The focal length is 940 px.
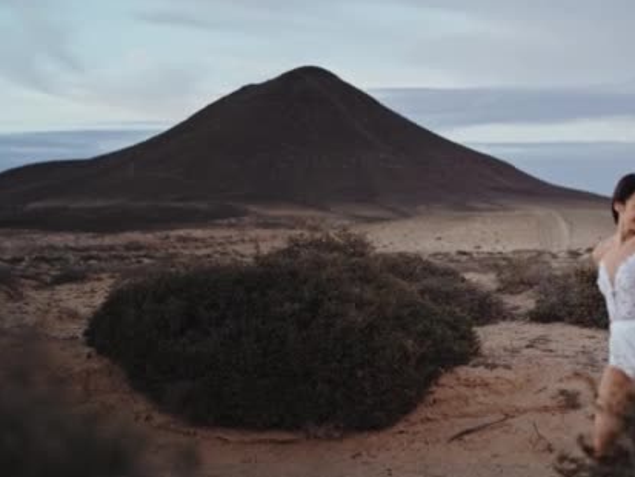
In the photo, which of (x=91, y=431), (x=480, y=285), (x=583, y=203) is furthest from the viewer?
(x=583, y=203)

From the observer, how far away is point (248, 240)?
34.6 metres

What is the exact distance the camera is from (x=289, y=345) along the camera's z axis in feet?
26.4

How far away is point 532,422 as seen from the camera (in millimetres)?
7924

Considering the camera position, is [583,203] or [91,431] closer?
[91,431]

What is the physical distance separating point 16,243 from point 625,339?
30.9 meters

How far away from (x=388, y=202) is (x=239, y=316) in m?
62.9

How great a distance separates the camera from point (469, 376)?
28.3ft

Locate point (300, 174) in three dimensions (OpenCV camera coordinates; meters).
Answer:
(-1.39, -5.29, 78.14)

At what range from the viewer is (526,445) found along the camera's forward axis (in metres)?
7.61

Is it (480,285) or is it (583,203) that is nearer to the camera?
(480,285)

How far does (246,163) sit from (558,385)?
71762mm

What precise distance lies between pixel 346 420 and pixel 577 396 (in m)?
2.03

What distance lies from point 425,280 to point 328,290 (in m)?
3.88

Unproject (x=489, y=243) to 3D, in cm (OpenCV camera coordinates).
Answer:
(674, 21, 3650)

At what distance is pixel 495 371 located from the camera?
28.6 feet

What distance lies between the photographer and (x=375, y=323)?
829cm

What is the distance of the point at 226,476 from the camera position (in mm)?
7413

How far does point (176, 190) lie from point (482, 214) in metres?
28.0

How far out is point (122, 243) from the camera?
32905 millimetres

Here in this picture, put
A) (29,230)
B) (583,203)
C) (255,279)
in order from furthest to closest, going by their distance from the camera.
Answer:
(583,203), (29,230), (255,279)

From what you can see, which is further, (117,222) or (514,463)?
(117,222)

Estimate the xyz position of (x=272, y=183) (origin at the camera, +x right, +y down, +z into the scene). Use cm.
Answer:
(-356, -437, 7550)
